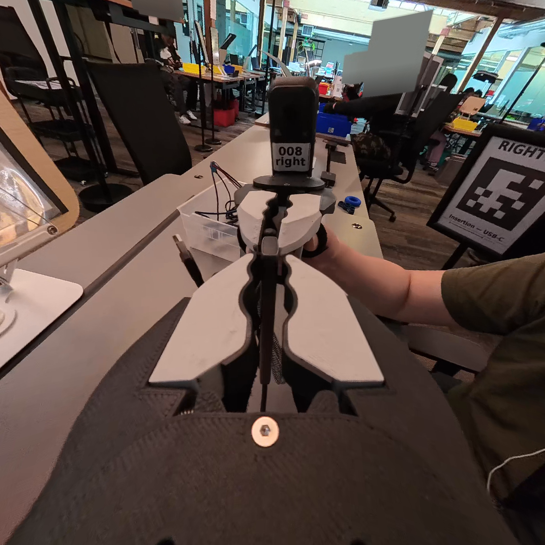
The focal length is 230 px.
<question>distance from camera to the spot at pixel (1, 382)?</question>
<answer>Close to 29.1 cm.</answer>
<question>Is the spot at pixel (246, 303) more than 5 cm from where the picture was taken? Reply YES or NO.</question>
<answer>YES.</answer>
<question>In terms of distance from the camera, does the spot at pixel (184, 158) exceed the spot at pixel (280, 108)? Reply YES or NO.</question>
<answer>YES.</answer>
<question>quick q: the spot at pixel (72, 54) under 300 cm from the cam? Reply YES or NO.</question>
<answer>YES.</answer>
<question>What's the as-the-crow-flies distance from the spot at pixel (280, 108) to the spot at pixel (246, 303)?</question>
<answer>It's about 19.6 cm.</answer>
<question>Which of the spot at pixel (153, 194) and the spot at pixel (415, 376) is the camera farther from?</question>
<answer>The spot at pixel (153, 194) is further.</answer>
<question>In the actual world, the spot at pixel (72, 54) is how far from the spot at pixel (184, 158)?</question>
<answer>It comes to 160.5 cm.</answer>
